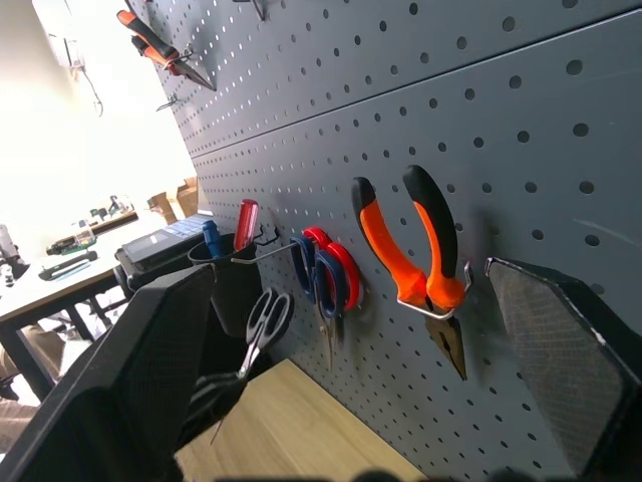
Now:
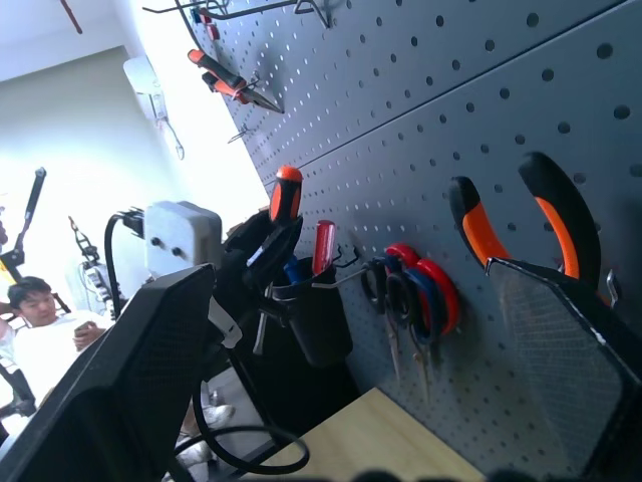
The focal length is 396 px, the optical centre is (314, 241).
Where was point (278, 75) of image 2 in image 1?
[212, 53]
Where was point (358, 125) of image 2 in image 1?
[285, 115]
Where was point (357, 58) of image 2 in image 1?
[287, 55]
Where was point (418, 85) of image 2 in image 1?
[338, 91]
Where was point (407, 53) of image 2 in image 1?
[330, 61]
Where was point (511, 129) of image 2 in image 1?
[406, 140]
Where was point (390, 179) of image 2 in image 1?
[310, 168]
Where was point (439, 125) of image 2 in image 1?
[353, 127]
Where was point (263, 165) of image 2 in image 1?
[191, 137]
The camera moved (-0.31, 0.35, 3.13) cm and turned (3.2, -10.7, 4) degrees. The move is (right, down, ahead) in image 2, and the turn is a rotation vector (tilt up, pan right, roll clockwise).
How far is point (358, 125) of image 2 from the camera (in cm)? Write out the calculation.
In image 1: (285, 115)
Lens distortion: small
Corrected for the turn = (285, 115) rotated by (-3.2, 10.7, -4) degrees = (351, 139)
Disparity in y = 139 - 125 = 14 px
Pixels from centre = 139 - 241 = -102 px
Depth = (focal length * move down - pixels from centre * move ahead) / disparity = (396 * 0.35 - (-102) * 3.13) / 14 = (138.6 - (-319.26)) / 14 = 457.86 / 14 = 32.7 cm
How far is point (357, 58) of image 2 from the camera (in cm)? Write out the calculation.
In image 1: (287, 55)
Lens distortion: small
Corrected for the turn = (287, 55) rotated by (-3.2, 10.7, -4) degrees = (349, 81)
Disparity in y = 81 - 58 = 23 px
Pixels from centre = 81 - 241 = -160 px
Depth = (focal length * move down - pixels from centre * move ahead) / disparity = (396 * 0.35 - (-160) * 3.13) / 23 = (138.6 - (-500.8)) / 23 = 639.4 / 23 = 27.8 cm
